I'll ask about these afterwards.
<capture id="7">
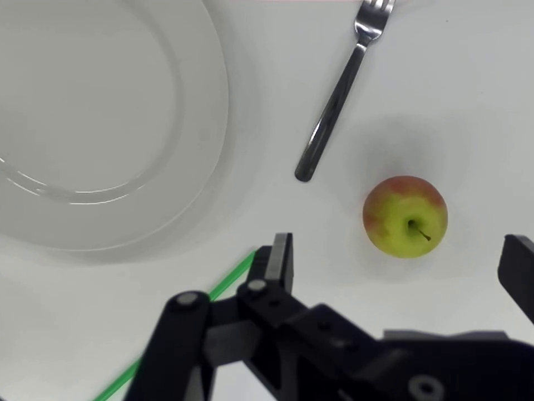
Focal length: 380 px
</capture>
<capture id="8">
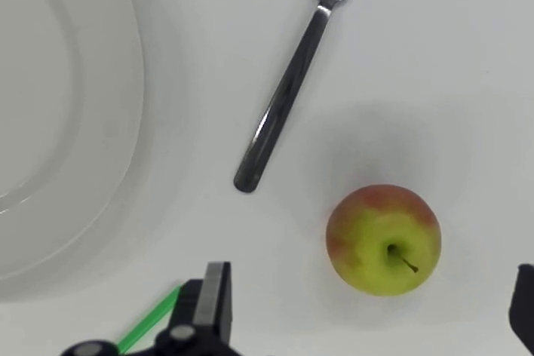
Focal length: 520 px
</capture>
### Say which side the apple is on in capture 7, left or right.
Right

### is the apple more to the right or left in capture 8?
Right

